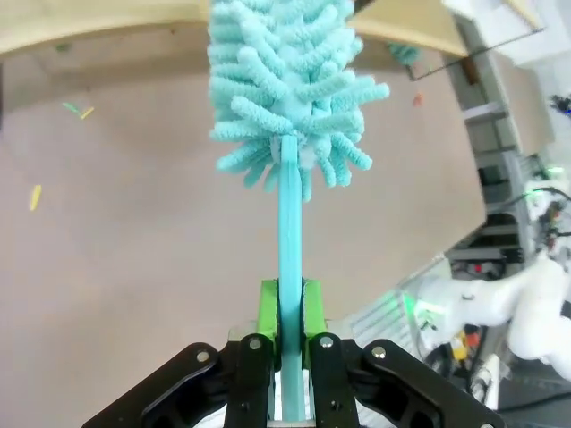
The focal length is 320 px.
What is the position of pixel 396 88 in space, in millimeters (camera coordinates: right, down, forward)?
(245, -277, 653)

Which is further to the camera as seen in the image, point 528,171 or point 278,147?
point 528,171

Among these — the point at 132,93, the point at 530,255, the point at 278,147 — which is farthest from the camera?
the point at 530,255

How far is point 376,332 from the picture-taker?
750 millimetres

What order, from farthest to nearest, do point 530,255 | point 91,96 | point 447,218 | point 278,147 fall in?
1. point 530,255
2. point 447,218
3. point 91,96
4. point 278,147

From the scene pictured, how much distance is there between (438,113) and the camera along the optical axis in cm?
73.4

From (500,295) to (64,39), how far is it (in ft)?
2.945

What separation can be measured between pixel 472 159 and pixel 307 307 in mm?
867

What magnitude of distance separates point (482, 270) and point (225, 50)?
9.099 ft

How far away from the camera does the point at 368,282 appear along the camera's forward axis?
1.832 feet

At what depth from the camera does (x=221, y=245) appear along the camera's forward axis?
0.429 m

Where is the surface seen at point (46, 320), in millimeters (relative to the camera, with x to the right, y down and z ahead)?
(-289, 127, 302)

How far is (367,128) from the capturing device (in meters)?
0.589

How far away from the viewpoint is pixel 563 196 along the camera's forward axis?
123.3 cm

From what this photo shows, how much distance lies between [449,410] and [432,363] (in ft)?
3.142

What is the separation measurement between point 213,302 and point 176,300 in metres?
0.050

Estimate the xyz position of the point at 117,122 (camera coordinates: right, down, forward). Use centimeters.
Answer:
(-21.5, -11.7, 36.8)

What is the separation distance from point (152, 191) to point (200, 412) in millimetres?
336

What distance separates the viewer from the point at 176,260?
1.301 feet

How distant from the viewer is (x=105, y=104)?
1.180 feet

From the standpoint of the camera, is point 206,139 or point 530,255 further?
point 530,255

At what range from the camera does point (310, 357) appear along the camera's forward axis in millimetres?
105

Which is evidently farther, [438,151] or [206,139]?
[438,151]
